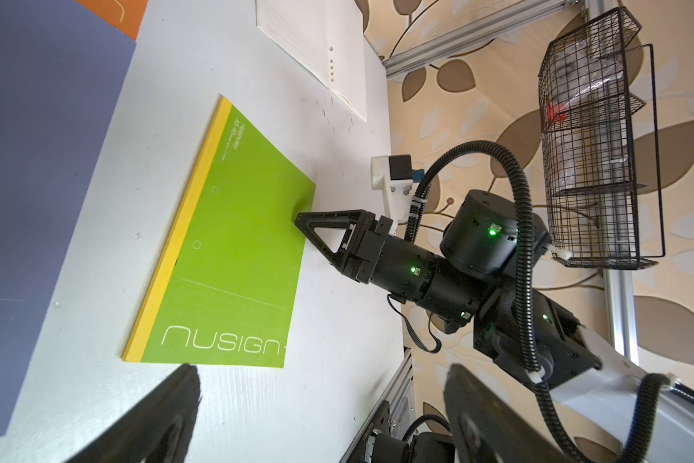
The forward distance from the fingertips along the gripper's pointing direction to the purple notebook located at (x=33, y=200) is 2.6 inches.
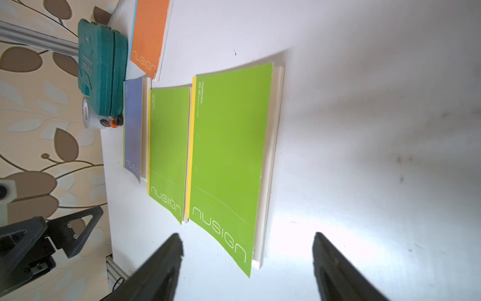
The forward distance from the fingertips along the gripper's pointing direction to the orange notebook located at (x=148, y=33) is 12.1 inches.
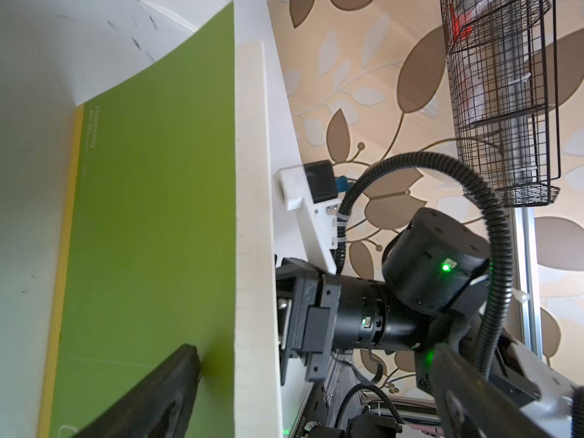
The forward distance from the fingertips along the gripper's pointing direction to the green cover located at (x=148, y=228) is 1.7 inches.
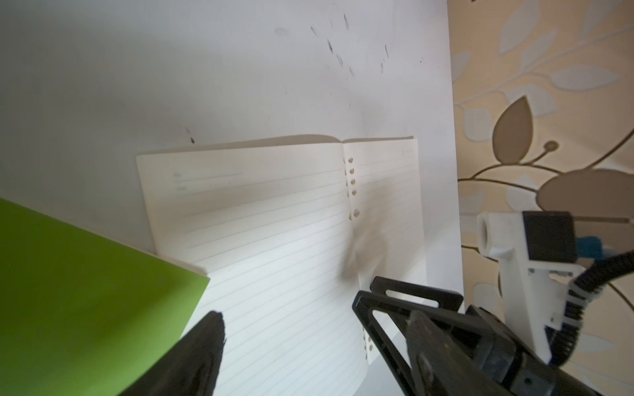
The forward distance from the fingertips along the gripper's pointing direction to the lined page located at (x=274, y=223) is 2.7 inches.
